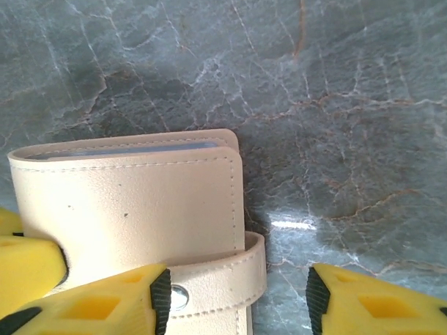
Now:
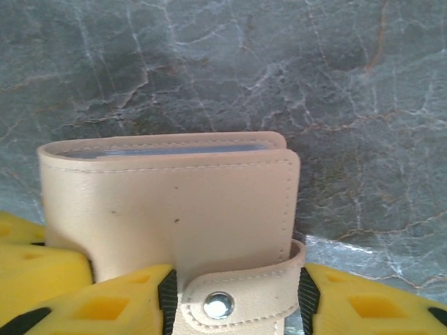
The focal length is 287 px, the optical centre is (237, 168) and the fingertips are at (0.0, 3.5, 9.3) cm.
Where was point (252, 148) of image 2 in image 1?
[200, 146]
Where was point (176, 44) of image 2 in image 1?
[125, 50]
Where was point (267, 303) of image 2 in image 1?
[222, 294]
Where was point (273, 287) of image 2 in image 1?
[226, 280]
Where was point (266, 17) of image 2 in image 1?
[196, 16]
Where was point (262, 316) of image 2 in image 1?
[218, 307]
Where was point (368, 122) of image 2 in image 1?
[304, 108]
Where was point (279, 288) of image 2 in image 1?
[232, 280]
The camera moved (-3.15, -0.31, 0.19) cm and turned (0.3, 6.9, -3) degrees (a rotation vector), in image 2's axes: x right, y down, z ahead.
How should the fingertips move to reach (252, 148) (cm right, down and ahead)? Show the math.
Match in image 1: (200, 146)
Lens distortion: small
With the camera's turn undone = (200, 146) rotated by (-0.3, -6.9, 3) degrees = (165, 144)
Shift in x = 165 - 252 = -87 px
Pixels from centre = 165 - 237 = -72 px
Depth = (focal length * move right - pixels from centre * move ahead) / shift = (287 * (-3.15) - (-72) * 0.19) / (-87) = (-904.05 - (-13.68)) / (-87) = -890.37 / (-87) = 10.2 cm
Right of the camera = (x - centre x) * depth / focal length = (252 - 237) * 10.2 / 287 = 0.5 cm
Down from the camera = (y - centre y) * depth / focal length = (148 - 168) * 10.2 / 287 = -0.7 cm
From the fingertips = (right, down, depth) - fingertips = (0.5, -0.7, 10.2) - (0.0, 3.5, 9.3) = (0.5, -4.2, 0.9) cm
If I closed now, would that point be between the fingertips? no
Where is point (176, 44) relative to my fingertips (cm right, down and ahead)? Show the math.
Match in image 1: (125, 50)
Lens distortion: small
With the camera's turn undone = (125, 50) rotated by (-0.3, -6.9, 3) degrees = (90, 38)
Shift in x = 90 - 176 = -86 px
Pixels from centre = 90 - 237 = -147 px
Depth = (focal length * move right - pixels from centre * move ahead) / shift = (287 * (-3.15) - (-147) * 0.19) / (-86) = (-904.05 - (-27.93)) / (-86) = -876.12 / (-86) = 10.2 cm
Right of the camera = (x - centre x) * depth / focal length = (176 - 237) * 10.2 / 287 = -2.2 cm
Down from the camera = (y - centre y) * depth / focal length = (44 - 168) * 10.2 / 287 = -4.4 cm
From the fingertips = (right, down, depth) - fingertips = (-2.2, -4.4, 10.2) - (0.0, 3.5, 9.3) = (-2.2, -7.9, 0.9) cm
If I closed now, would that point be between the fingertips? no
